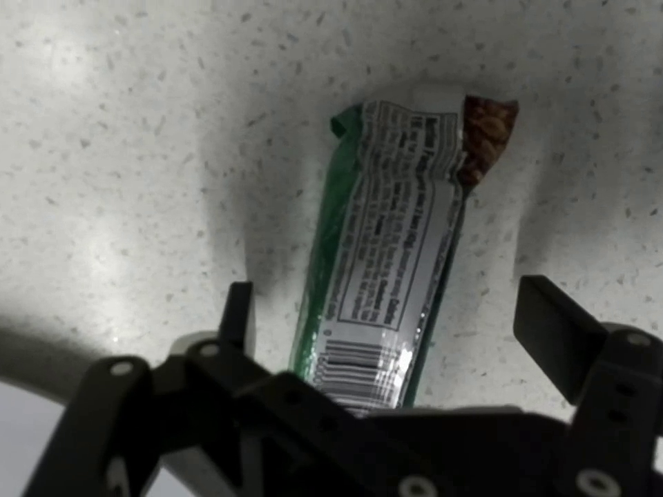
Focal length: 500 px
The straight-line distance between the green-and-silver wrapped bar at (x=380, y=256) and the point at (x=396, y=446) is 0.076m.
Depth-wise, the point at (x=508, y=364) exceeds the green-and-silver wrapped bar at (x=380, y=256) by 0.043m.
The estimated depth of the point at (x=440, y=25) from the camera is 0.154m.
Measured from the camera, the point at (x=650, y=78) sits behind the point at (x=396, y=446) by 0.090m.
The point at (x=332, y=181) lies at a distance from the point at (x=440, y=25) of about 0.058m.
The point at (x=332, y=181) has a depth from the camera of 0.149m.
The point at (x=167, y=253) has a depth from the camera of 0.162m.
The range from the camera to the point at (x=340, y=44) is 0.151m.
